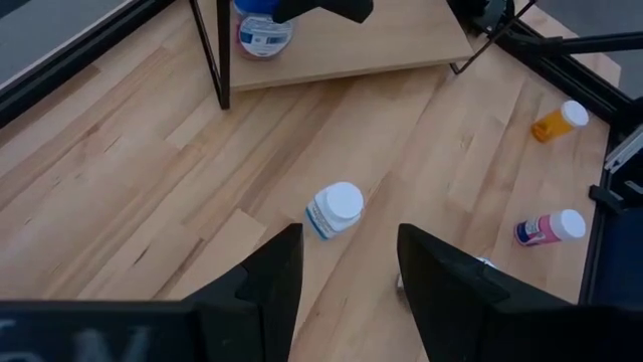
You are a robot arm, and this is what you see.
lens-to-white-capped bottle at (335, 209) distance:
326 mm
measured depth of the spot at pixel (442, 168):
481 mm
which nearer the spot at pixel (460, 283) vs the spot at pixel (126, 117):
The spot at pixel (460, 283)
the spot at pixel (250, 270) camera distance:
71 mm
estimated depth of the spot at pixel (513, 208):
492 mm
